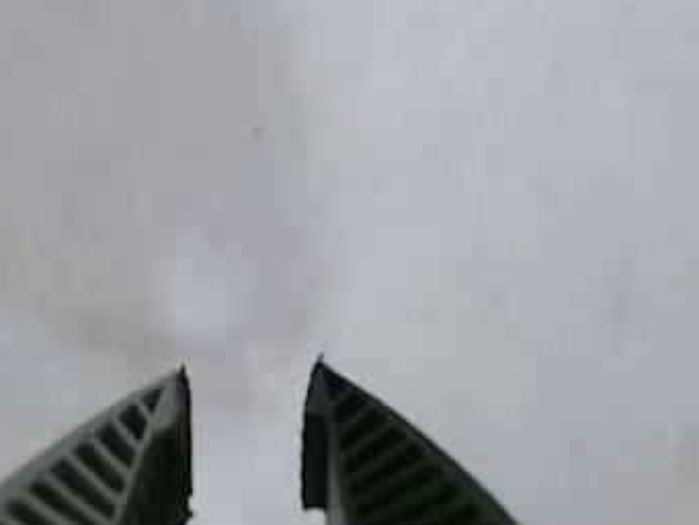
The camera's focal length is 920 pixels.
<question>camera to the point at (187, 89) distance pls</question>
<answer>0.128 m</answer>
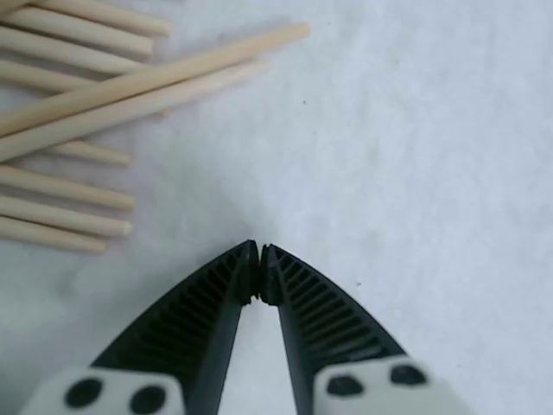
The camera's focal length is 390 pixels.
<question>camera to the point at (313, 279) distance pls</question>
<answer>0.109 m</answer>
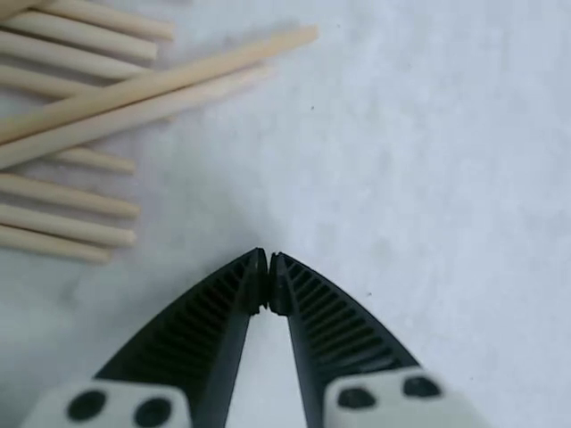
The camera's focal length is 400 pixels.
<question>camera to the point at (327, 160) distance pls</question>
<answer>0.146 m</answer>
